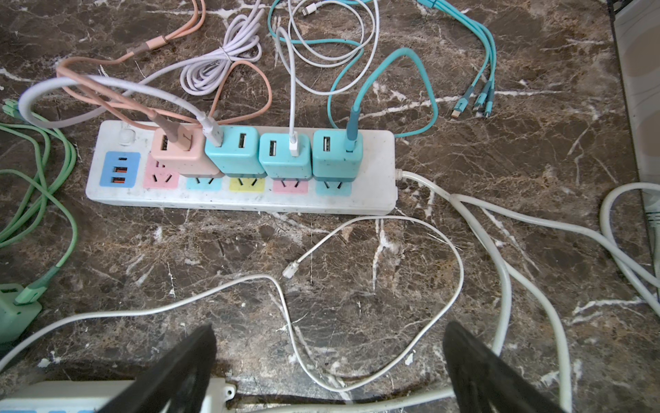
- Swinging the camera to the left, is the power strip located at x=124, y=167 lost from view later or earlier than the middle of the current shot?
- Later
- Is this statement false or true: the teal plug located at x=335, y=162 is not to the left of the power strip?
- True
